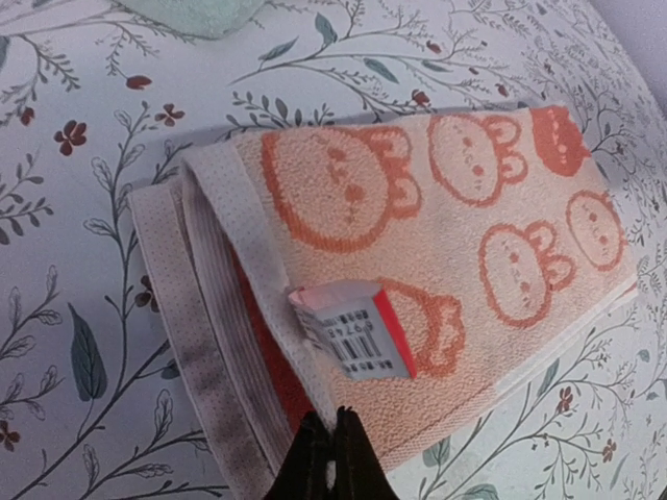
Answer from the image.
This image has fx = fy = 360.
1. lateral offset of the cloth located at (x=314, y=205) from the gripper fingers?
0.006 metres left.
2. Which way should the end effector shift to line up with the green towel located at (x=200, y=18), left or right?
Left.
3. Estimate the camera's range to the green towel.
0.148 metres.
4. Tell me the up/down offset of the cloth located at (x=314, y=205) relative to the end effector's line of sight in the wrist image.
0.047 metres up.
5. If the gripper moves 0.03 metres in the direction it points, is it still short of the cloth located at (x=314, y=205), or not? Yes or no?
Yes.
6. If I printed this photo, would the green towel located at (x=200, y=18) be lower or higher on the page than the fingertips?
Higher.
